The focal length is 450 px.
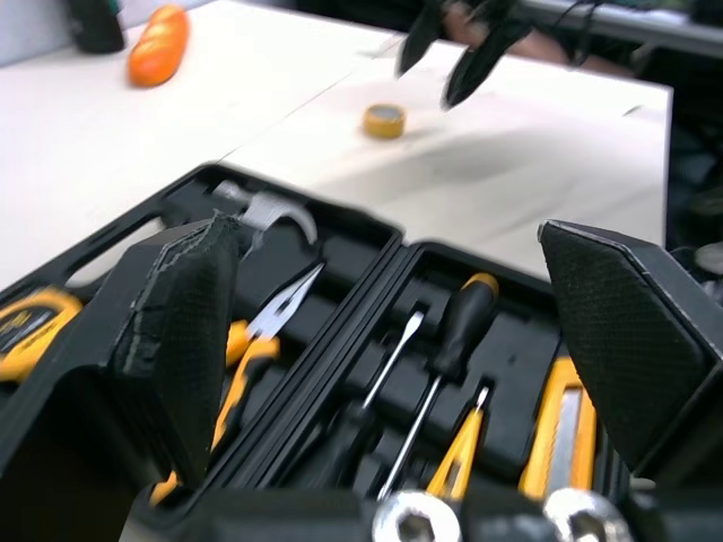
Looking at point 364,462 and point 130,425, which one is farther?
point 364,462

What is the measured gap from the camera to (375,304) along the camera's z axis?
0.27 meters

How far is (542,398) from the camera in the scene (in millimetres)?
236

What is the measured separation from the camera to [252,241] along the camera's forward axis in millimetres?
313

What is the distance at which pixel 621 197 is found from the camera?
0.42 meters

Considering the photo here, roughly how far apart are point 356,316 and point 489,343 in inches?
3.06

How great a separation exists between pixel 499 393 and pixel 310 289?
128 millimetres

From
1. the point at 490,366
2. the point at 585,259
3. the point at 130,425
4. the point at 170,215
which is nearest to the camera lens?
the point at 130,425

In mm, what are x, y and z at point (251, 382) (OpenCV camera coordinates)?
(-56, 58, 228)

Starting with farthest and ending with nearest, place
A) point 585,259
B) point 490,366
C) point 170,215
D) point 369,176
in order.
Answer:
point 369,176 → point 170,215 → point 490,366 → point 585,259

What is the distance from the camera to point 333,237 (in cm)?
32.0

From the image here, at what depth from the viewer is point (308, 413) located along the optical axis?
0.22m

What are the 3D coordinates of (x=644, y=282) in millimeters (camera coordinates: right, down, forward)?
(42, 2, 66)

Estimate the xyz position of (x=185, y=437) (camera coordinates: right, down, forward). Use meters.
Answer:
(-0.026, 0.025, 0.065)

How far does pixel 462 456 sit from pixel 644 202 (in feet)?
1.11

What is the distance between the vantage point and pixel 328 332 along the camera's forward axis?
25.0 centimetres

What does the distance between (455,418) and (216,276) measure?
0.18 metres

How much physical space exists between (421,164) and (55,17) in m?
0.52

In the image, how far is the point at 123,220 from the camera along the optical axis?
0.32 metres

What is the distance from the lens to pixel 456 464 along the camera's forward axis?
206 millimetres

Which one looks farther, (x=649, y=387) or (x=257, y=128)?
(x=257, y=128)

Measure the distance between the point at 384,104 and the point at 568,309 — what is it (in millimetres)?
446
